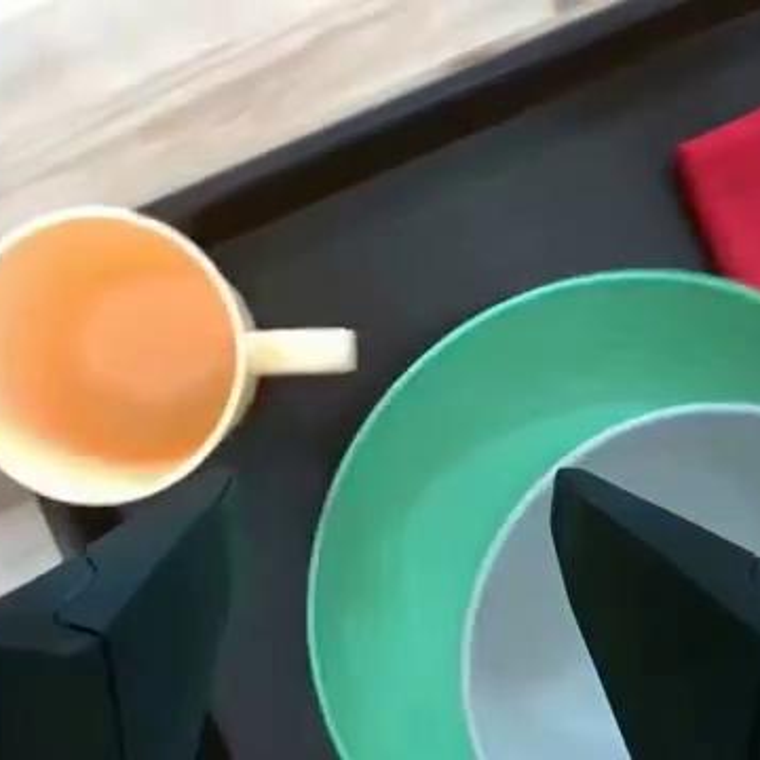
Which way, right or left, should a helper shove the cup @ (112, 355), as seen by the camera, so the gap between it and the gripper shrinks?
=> right
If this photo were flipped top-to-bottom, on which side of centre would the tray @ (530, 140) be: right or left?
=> right
